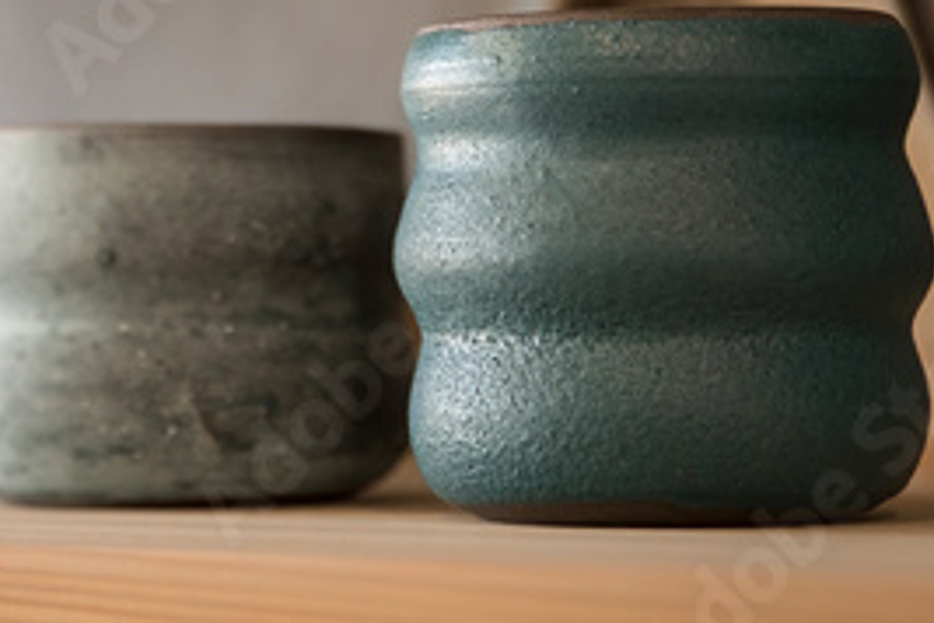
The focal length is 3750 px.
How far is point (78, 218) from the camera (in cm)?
72.4
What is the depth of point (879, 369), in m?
0.65
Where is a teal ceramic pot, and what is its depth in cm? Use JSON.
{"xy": [662, 264], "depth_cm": 64.2}
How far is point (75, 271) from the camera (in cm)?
72.5
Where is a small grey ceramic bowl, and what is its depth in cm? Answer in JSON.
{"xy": [173, 313], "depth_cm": 72.5}
